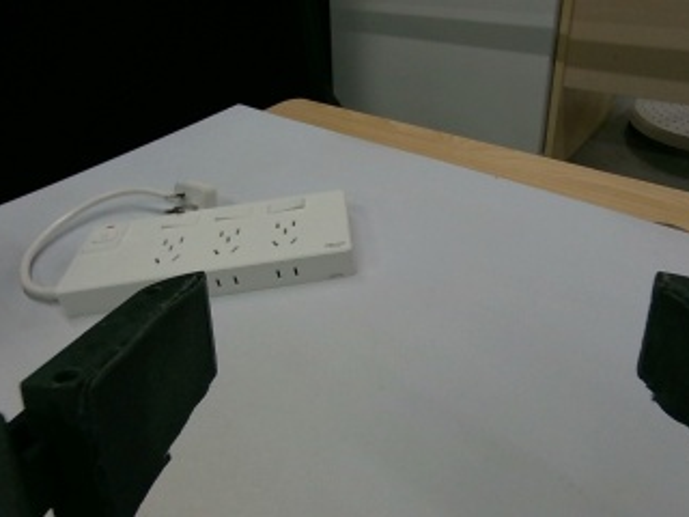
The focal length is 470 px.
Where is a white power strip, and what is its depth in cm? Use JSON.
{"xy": [274, 242], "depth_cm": 34.9}
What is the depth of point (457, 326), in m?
0.299
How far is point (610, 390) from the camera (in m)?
0.251
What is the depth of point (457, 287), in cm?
32.6
